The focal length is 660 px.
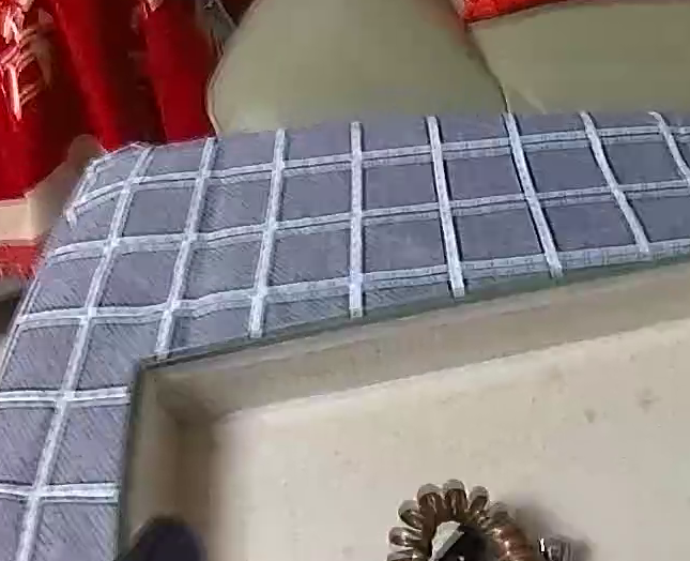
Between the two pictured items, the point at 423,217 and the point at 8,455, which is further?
the point at 423,217

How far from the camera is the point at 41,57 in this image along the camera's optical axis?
2.165 ft

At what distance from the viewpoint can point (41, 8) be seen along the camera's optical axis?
0.633 m

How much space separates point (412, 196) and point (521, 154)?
60mm

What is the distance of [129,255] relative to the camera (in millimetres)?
294

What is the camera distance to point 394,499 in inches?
7.38

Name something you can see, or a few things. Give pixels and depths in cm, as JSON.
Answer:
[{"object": "cream tray", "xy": [679, 338], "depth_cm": 20.9}]

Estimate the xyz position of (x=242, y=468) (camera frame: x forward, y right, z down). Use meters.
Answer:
(0.205, -0.034, 0.059)

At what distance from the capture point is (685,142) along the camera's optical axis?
29.8cm

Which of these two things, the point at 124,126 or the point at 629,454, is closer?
the point at 629,454

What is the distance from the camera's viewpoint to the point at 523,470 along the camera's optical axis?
186mm

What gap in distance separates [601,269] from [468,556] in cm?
10.2

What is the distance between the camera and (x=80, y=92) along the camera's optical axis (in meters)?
0.708

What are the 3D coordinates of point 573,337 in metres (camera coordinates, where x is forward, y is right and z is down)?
(0.213, 0.077, 0.019)

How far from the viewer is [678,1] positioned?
0.624 m

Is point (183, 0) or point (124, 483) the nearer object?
point (124, 483)

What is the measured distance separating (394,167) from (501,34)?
409 millimetres

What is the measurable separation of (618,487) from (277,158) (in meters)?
0.228
